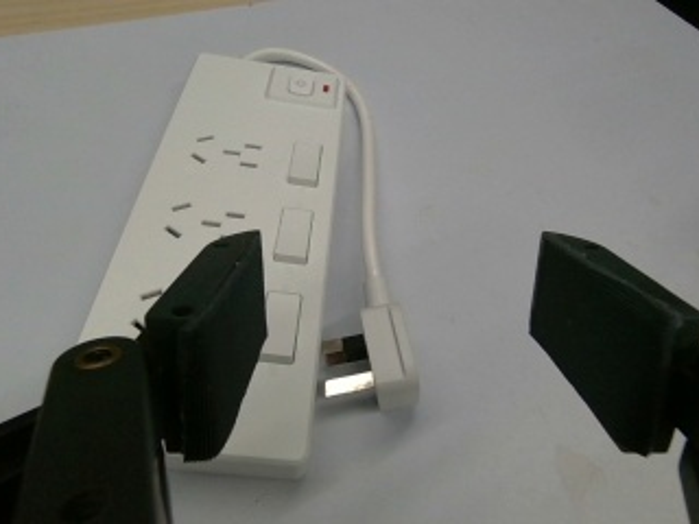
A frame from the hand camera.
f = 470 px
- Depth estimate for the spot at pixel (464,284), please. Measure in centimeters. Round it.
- 23cm
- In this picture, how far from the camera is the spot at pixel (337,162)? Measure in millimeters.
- 234mm
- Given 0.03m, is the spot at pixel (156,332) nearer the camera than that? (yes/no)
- no
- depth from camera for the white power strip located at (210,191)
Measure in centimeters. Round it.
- 21cm
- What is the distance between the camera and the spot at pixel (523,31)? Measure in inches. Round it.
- 15in
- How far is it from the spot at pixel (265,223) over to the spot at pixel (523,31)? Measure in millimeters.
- 296mm
